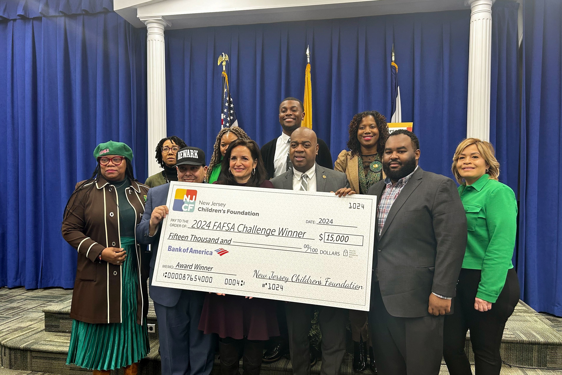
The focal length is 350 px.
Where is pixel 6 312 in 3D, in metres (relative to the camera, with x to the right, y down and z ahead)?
(-2.80, 1.27, 3.60)

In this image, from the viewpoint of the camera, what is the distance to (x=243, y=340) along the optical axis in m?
1.92

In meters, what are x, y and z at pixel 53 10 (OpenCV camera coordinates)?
(-2.82, -2.19, 4.38)

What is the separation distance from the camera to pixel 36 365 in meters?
2.63

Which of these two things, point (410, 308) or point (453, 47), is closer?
point (410, 308)

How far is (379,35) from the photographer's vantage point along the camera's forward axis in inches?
157

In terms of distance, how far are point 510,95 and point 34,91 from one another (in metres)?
5.61

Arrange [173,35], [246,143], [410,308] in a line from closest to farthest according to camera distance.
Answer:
1. [410,308]
2. [246,143]
3. [173,35]

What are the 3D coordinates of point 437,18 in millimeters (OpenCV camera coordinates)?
(1716, -1844, 3865)

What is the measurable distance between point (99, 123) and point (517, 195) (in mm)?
4863

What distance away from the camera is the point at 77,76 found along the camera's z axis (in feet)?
14.2

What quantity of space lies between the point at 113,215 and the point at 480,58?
3.62 m

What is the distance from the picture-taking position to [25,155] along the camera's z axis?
4469 millimetres

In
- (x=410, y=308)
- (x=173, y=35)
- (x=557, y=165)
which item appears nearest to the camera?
(x=410, y=308)

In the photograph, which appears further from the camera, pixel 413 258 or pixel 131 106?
pixel 131 106

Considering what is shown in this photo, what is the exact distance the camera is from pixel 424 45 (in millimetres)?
3908

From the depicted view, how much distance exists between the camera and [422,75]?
391 centimetres

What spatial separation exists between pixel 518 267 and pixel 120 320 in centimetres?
372

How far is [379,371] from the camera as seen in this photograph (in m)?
1.73

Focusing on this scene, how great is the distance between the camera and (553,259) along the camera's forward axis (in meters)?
3.55

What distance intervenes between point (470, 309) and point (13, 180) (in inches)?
204

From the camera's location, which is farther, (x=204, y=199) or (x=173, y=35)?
(x=173, y=35)

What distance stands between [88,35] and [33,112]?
1.19 meters
